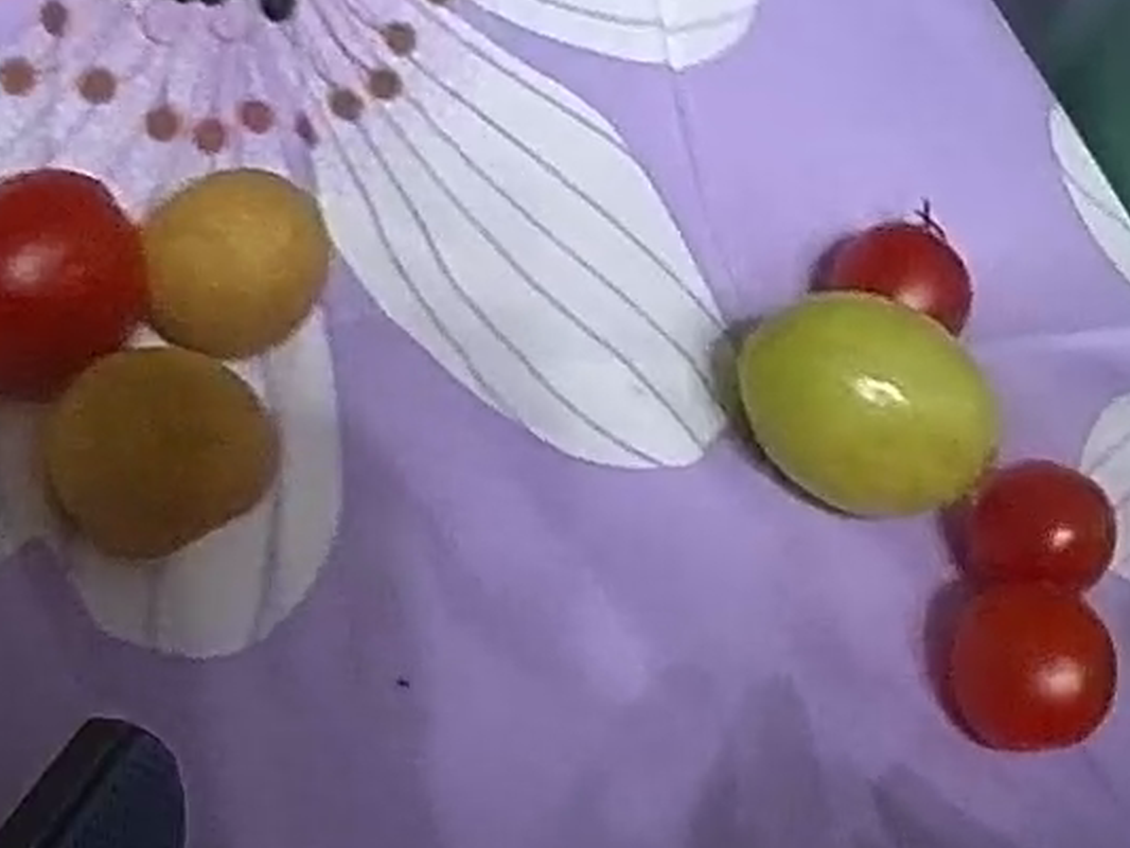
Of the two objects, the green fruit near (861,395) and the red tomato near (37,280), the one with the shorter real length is the red tomato.
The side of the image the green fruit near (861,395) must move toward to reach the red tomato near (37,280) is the left.
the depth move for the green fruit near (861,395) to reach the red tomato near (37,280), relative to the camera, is closer
